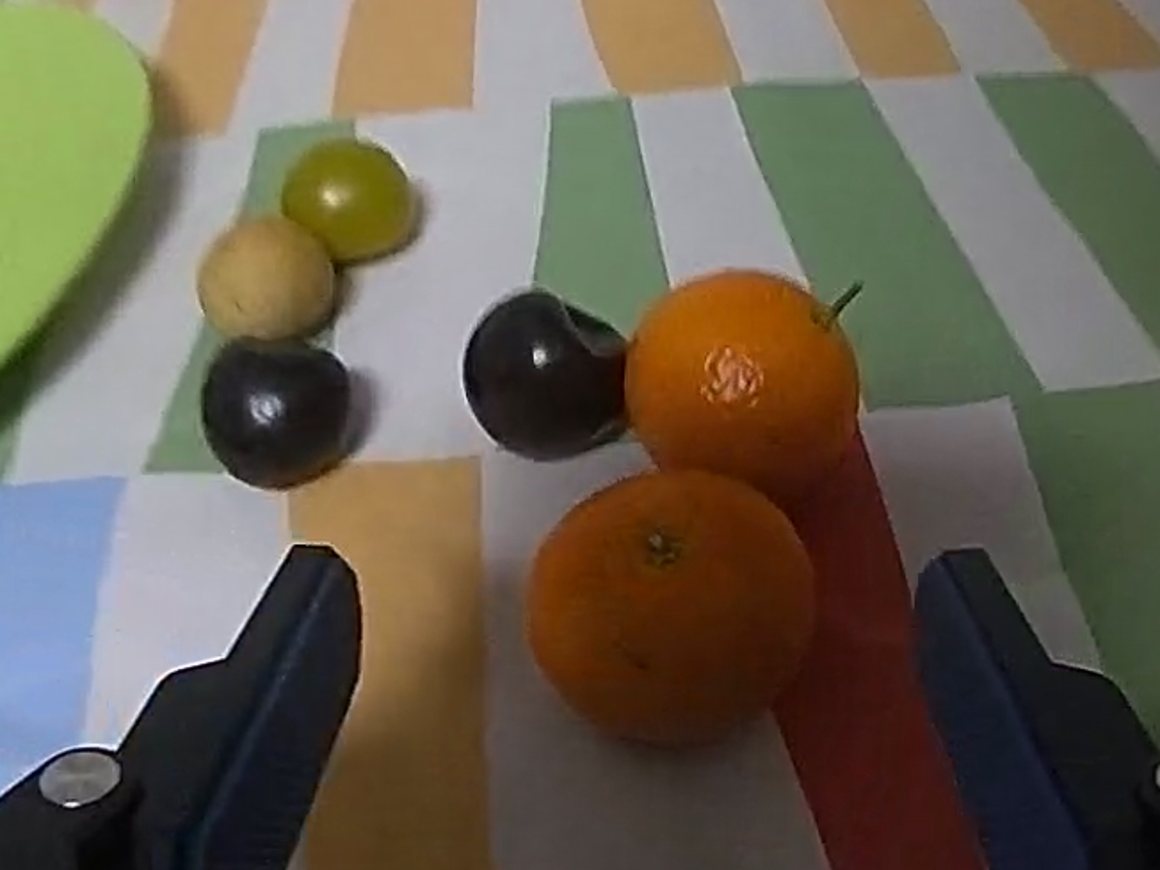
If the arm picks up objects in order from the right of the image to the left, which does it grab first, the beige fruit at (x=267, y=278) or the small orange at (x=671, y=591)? The small orange
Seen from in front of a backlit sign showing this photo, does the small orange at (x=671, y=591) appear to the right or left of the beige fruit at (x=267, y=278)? Right
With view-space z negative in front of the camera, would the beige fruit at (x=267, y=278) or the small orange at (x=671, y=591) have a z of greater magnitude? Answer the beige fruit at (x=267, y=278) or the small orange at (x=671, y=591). The beige fruit
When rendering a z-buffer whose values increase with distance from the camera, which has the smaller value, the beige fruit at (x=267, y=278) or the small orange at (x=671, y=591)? The small orange
